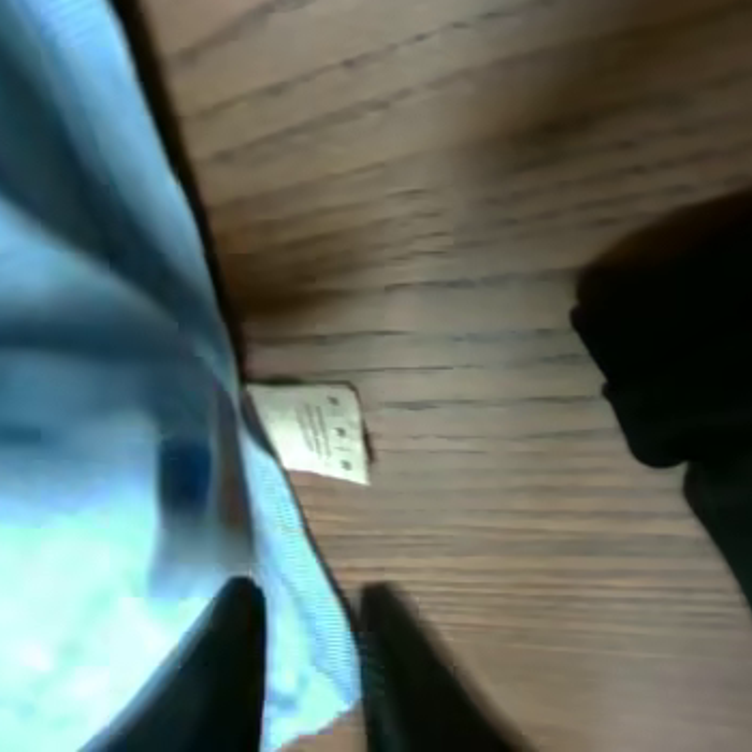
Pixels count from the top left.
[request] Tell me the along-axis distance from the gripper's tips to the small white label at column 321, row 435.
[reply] 0.069 m.
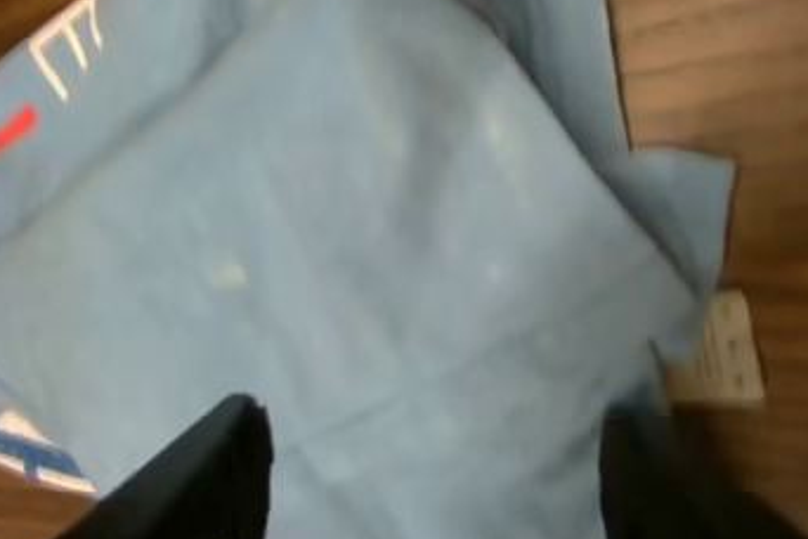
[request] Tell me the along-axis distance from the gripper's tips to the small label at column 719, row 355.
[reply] 0.082 m.
